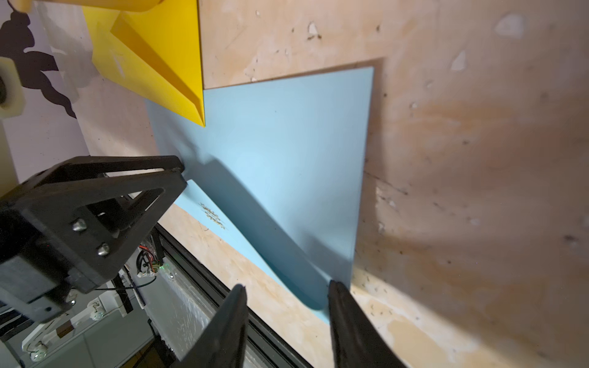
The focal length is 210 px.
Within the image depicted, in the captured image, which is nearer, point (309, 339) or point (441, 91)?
point (441, 91)

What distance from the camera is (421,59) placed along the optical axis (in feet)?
0.22

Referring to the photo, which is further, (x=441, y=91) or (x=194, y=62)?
(x=194, y=62)

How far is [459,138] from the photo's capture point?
6.7 centimetres

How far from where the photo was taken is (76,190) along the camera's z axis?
12.4cm

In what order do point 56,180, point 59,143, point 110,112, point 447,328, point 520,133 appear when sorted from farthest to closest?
point 59,143
point 110,112
point 56,180
point 447,328
point 520,133

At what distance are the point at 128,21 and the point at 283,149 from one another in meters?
0.18

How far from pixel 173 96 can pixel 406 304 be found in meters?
0.19

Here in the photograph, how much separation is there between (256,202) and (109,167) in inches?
5.26

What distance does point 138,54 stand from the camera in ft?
0.52

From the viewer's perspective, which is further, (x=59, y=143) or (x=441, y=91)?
(x=59, y=143)

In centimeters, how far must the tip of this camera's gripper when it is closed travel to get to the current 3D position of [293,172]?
5.5

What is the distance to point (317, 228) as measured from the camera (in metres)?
0.11

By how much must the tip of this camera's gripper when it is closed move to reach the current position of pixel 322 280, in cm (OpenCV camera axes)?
(2.0, 0.7, 2.8)

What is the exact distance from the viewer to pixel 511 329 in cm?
7.5

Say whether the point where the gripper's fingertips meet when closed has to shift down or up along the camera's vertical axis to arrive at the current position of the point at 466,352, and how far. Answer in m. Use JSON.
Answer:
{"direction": "down", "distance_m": 0.018}

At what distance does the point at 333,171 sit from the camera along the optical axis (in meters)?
0.10

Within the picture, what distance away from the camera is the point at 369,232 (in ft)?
0.32

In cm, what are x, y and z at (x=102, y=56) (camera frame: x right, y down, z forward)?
(-19.1, -11.6, 21.3)

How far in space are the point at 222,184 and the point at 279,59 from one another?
97 millimetres

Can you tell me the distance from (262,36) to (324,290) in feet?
0.44

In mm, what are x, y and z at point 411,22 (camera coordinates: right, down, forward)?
(40, -46, 66)

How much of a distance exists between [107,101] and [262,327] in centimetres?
33.4

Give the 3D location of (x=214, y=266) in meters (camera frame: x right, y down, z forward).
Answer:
(-0.080, 0.092, 0.227)

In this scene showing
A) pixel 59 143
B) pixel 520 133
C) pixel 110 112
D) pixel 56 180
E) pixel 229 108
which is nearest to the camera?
pixel 520 133

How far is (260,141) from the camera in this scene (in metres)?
0.12

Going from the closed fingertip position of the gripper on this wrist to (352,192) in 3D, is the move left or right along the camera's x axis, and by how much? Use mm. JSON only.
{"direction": "right", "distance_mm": 29}
